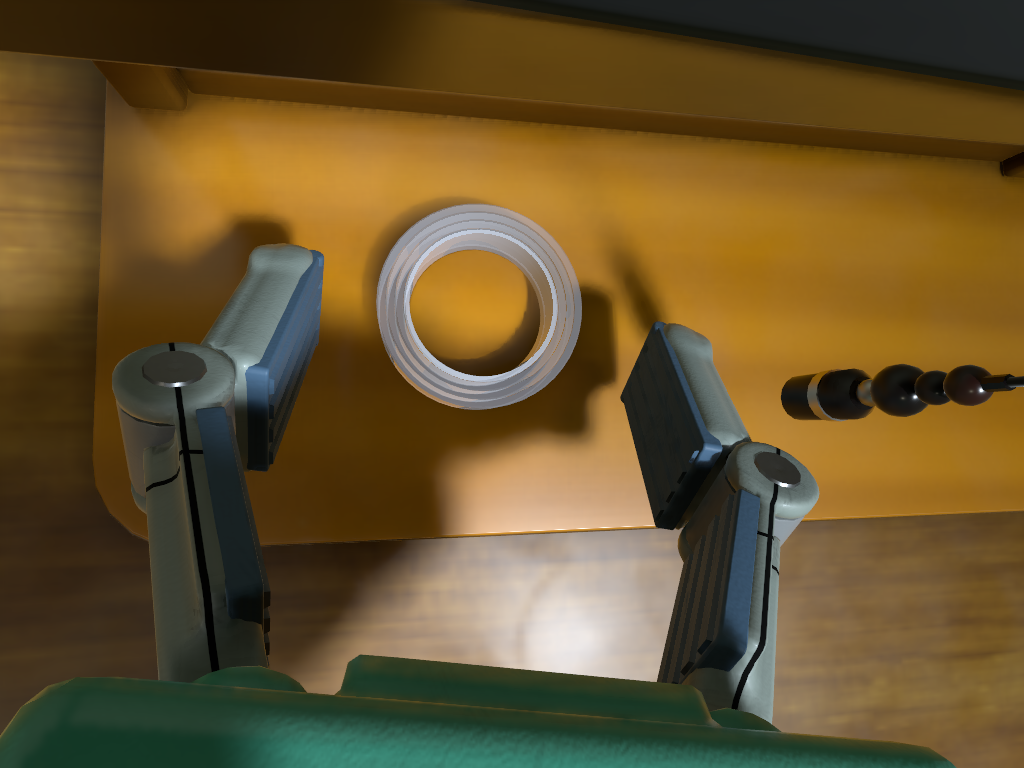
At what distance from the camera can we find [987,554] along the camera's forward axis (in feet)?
0.640

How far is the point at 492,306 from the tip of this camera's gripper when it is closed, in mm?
37

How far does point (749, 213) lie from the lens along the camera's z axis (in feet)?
0.583

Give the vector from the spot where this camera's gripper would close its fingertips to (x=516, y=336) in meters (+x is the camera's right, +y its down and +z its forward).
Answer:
(0.007, -0.006, 0.035)

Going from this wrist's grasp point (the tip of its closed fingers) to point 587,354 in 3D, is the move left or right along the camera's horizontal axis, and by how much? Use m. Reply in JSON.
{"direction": "right", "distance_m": 0.026}

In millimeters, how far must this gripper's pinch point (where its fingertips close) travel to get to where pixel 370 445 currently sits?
46

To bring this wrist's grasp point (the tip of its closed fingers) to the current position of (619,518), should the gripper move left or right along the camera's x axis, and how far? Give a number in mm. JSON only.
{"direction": "right", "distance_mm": 35}

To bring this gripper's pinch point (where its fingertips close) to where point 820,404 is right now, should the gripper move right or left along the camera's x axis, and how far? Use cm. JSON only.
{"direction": "right", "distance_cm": 6.3}

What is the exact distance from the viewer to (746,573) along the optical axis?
80mm

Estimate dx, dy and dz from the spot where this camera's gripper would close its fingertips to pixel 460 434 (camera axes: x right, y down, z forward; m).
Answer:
(-0.008, 0.020, 0.030)

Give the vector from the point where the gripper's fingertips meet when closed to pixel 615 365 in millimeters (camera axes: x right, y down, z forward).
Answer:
(34, 1, 40)

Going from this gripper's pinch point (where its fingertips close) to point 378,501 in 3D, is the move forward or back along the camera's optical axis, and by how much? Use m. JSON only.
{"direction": "forward", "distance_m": 0.025}

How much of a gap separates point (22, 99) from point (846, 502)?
0.249 meters

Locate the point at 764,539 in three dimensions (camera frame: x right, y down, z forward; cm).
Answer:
(3.6, 2.2, 8.6)

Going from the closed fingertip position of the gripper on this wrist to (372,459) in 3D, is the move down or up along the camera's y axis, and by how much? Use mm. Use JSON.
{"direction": "down", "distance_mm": 26}

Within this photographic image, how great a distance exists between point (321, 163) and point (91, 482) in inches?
3.89

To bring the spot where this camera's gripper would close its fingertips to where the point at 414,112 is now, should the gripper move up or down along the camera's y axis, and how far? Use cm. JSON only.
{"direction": "up", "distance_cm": 6.6}

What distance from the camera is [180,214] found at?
0.487 ft

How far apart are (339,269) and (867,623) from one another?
0.189 meters

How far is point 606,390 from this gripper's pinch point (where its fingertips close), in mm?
51
